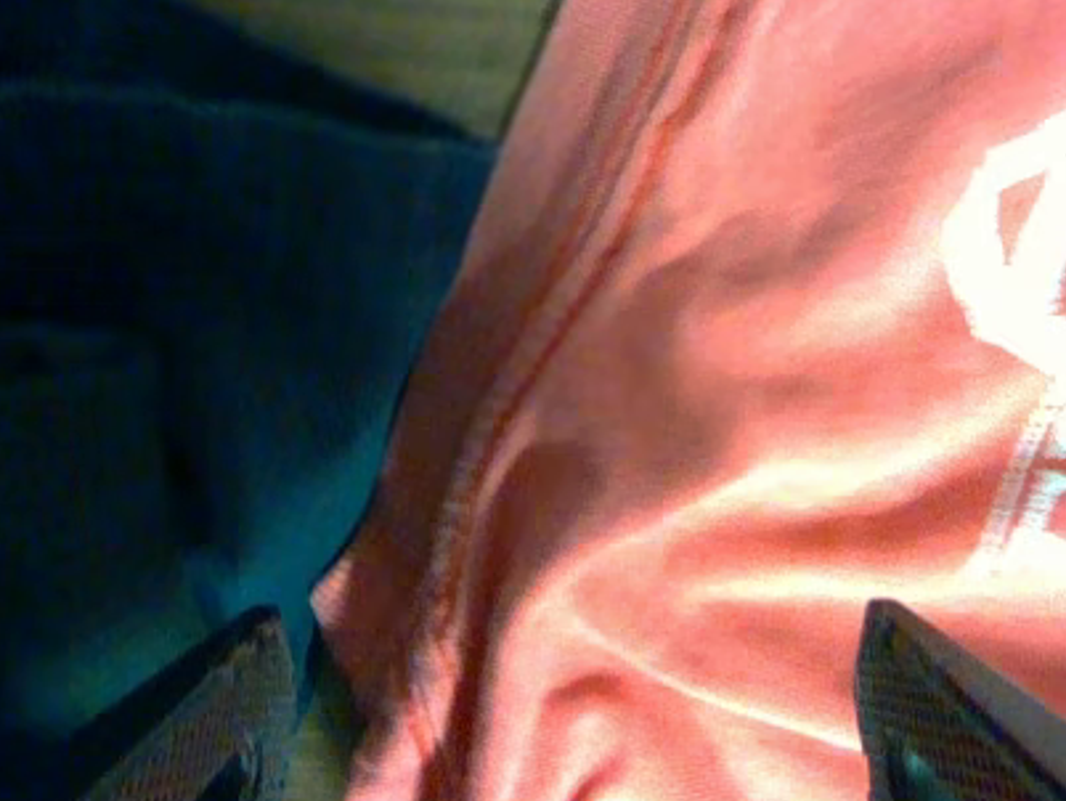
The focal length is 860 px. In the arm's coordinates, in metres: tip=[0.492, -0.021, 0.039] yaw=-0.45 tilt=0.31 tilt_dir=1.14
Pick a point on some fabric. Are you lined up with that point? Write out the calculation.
Fabric: pixel (929, 324)
Going straight down, the gripper lands at: (577, 531)
Gap right in the picture ≈ 0.053 m
Gap up in the picture ≈ 0.031 m
Picture right, in the arm's axes = (cos(yaw), sin(yaw)) = (cos(-0.45), sin(-0.45)) = (0.900, -0.435)
Picture up, in the arm's axes = (-sin(yaw), cos(yaw)) = (0.435, 0.900)
Move = gap right × picture right + gap up × picture up = 0.053 × (0.900, -0.435) + 0.031 × (0.435, 0.900) = (0.061, 0.005) m
New position = tip + move = (0.492, -0.021) + (0.061, 0.005) = (0.553, -0.016) m
Length of the move = √(0.061² + 0.005²) = 0.061 m
Lined up (within 0.02 m)? 0.061 ≥ 0.02, so no
